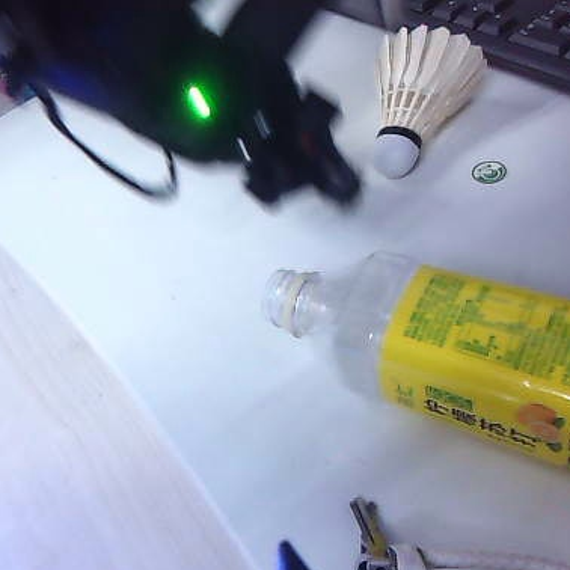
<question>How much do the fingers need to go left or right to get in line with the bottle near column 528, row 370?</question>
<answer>Right by 131 millimeters.</answer>
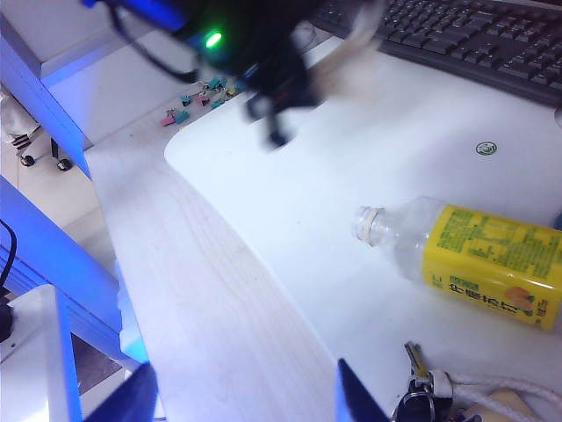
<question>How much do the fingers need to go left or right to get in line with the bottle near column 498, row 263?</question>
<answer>Right by 139 millimeters.</answer>
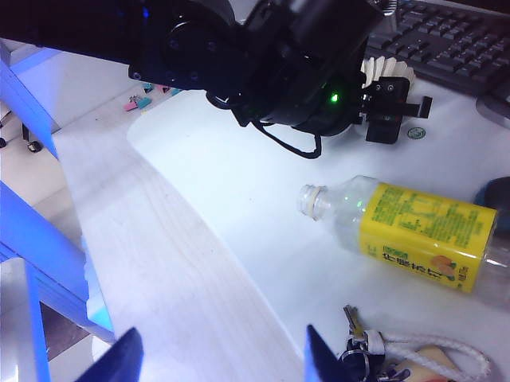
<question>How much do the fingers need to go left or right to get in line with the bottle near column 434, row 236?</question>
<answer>Right by 129 millimeters.</answer>
